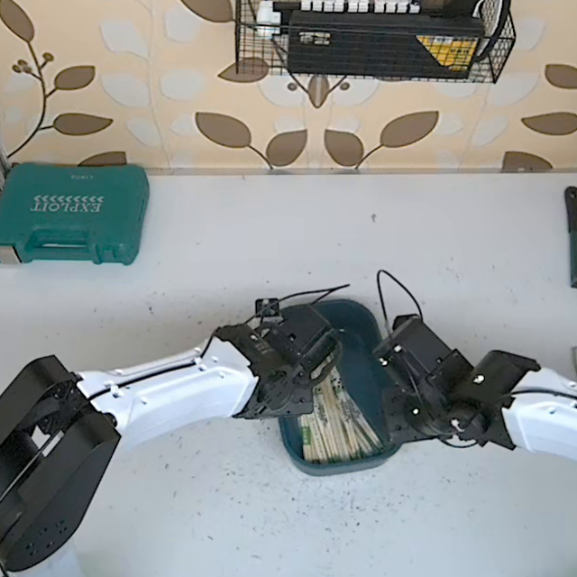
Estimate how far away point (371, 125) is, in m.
1.185
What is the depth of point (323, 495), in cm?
86.5
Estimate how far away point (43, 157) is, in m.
1.240
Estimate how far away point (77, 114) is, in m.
1.166
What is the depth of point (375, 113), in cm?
115.8
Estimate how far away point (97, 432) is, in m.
0.469
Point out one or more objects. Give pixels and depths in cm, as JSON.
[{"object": "green plastic tool case", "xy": [90, 211], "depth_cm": 110.4}]
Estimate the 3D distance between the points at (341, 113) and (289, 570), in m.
0.719
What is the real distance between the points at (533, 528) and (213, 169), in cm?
79.2
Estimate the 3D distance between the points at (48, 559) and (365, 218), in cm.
79.4
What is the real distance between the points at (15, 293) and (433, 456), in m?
0.688
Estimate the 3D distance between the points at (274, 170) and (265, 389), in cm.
68.0
